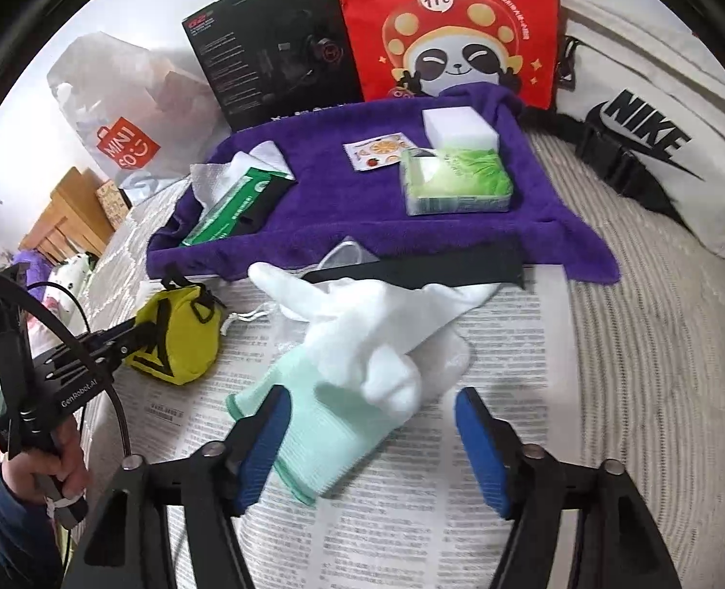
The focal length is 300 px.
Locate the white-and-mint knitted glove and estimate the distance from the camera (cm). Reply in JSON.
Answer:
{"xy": [362, 368], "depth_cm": 12.4}

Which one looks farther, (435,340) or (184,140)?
(184,140)

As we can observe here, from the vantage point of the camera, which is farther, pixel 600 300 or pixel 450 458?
pixel 600 300

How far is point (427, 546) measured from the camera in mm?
98

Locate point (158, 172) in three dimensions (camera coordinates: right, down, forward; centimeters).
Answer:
(-31.6, -19.5, 35.2)

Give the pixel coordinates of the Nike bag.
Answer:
[657,146]

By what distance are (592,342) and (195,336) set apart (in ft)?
0.821

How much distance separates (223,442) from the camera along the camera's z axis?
2.87 inches

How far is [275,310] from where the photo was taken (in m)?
0.192

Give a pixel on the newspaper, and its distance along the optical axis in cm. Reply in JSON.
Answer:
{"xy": [503, 353], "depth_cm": 14.2}

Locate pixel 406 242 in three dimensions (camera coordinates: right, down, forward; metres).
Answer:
(0.024, -0.030, 0.165)

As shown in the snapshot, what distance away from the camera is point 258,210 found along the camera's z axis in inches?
9.68

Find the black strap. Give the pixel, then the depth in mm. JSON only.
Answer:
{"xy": [415, 272], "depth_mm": 165}

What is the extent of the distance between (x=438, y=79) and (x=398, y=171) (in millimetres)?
143

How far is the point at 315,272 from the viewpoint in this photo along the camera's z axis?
0.182 m

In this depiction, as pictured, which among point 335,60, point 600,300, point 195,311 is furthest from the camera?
point 335,60

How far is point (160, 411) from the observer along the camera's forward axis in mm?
170

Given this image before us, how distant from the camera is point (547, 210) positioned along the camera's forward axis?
14.7 centimetres

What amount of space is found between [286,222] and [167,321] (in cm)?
12.4

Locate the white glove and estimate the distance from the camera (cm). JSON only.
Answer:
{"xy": [367, 333], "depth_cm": 12.2}

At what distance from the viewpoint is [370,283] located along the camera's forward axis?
135mm

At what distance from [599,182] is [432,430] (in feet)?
0.903
